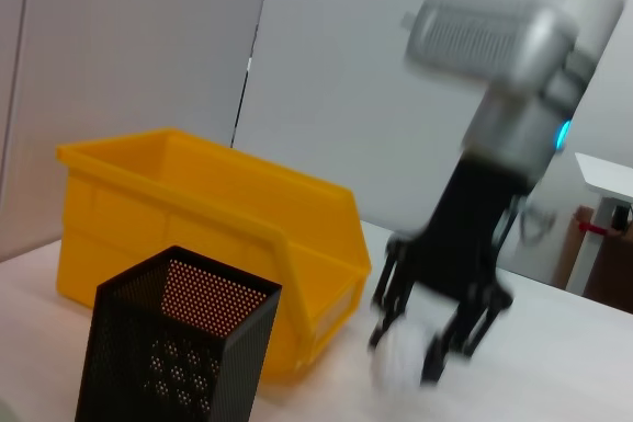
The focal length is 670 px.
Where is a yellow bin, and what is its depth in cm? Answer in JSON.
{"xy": [145, 192], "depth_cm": 45.8}
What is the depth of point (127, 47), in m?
0.624
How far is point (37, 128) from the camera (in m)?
0.545
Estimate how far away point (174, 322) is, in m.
0.315
